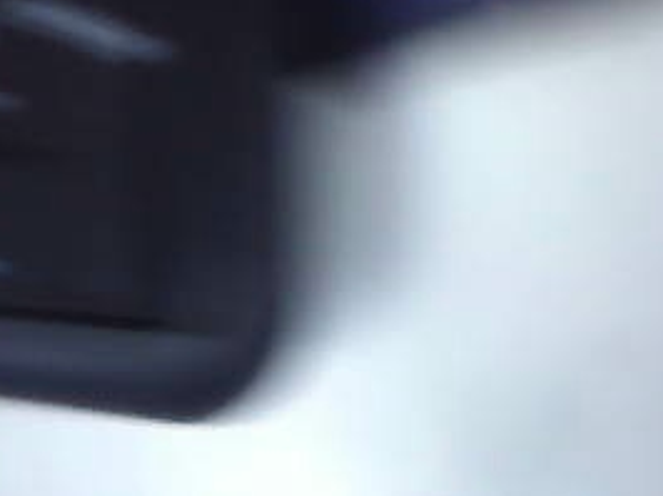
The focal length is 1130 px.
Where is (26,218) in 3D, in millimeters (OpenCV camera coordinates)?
(-34, -3, 127)

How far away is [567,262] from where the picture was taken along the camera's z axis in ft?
0.47

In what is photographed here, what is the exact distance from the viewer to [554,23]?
0.460 ft

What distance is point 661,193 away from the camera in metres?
0.14

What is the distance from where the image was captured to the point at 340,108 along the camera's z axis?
0.15m

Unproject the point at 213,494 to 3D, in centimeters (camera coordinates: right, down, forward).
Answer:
(-1.7, 3.5, 16.0)

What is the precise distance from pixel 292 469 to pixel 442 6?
0.07 metres

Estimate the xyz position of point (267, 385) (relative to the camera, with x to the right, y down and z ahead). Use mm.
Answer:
(-9, 19, 156)

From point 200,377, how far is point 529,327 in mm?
43

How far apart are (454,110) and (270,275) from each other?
0.112ft

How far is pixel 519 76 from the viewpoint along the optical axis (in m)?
0.14

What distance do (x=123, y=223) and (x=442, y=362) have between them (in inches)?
1.87

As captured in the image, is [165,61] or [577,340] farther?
[577,340]

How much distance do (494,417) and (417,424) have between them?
0.034 feet

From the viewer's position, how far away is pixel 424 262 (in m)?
0.15

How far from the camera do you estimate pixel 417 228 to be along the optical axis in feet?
0.48

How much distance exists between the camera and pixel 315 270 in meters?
0.15

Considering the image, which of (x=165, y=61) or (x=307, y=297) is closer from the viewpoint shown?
(x=165, y=61)

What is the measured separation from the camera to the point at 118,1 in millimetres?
120

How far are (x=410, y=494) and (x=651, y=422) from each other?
0.03 meters
